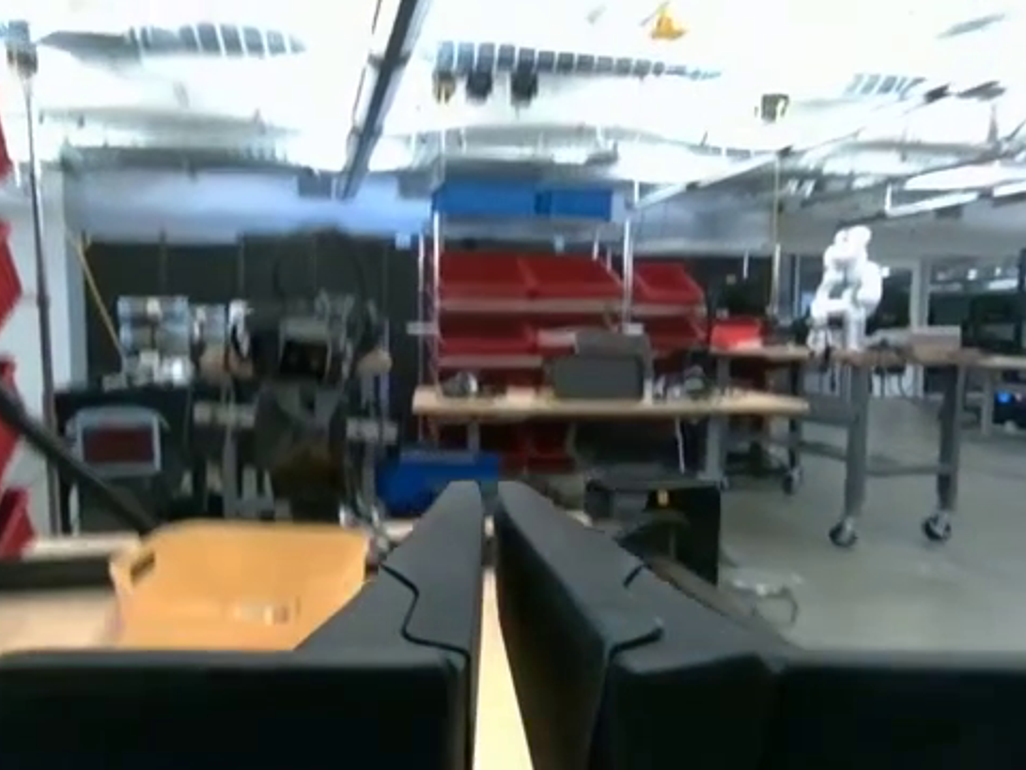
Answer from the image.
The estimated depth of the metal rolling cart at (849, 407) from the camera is 137 inches.
